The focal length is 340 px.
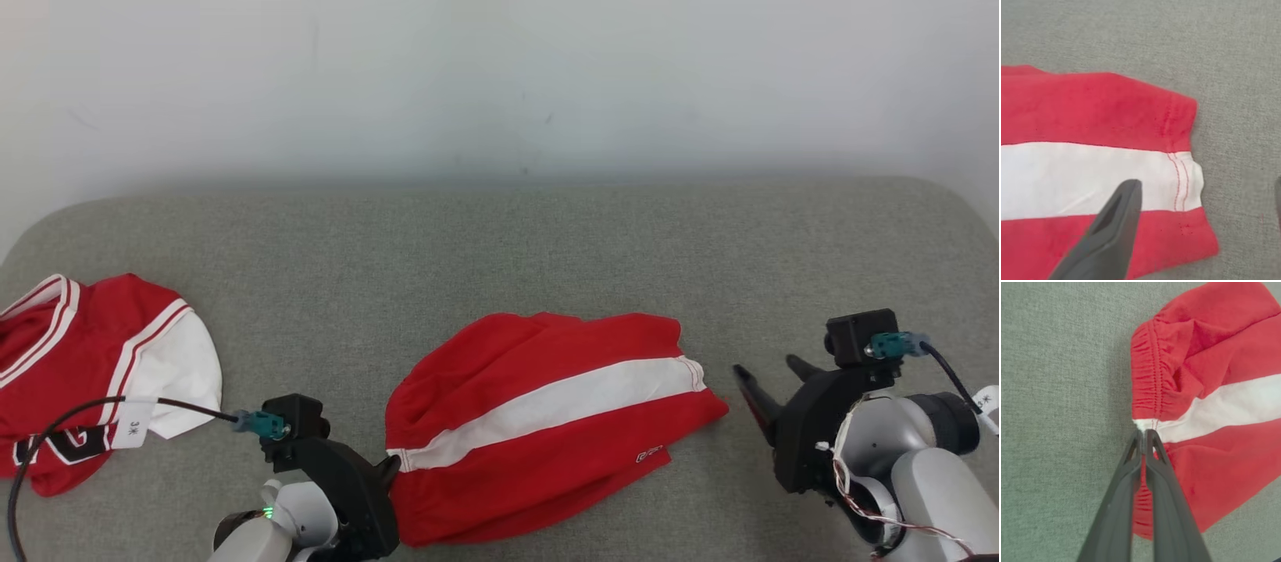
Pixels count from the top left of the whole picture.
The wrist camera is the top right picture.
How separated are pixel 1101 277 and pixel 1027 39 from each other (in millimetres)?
283

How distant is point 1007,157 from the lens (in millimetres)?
190

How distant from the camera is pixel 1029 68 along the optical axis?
0.837 feet

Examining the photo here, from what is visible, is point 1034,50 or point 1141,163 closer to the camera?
point 1141,163

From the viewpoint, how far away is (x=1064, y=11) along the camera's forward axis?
1.126 ft

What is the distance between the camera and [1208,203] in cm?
19.9

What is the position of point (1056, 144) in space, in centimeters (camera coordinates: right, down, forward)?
(-4.3, 0.3, 19.1)

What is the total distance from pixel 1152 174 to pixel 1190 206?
0.029 metres

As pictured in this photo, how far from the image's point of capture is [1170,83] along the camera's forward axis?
0.259 m

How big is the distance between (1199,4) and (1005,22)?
0.176 m

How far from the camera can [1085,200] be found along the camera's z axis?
17.9 centimetres

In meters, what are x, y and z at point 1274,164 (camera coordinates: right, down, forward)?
(0.085, 0.015, 0.203)

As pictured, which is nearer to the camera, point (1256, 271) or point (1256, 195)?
point (1256, 271)

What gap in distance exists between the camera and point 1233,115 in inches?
9.08

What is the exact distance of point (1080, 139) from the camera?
0.193 meters

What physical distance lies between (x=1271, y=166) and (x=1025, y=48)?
229 millimetres

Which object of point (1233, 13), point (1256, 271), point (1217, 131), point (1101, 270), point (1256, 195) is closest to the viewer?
point (1101, 270)

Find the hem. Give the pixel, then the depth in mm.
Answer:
[1186,181], 191 mm
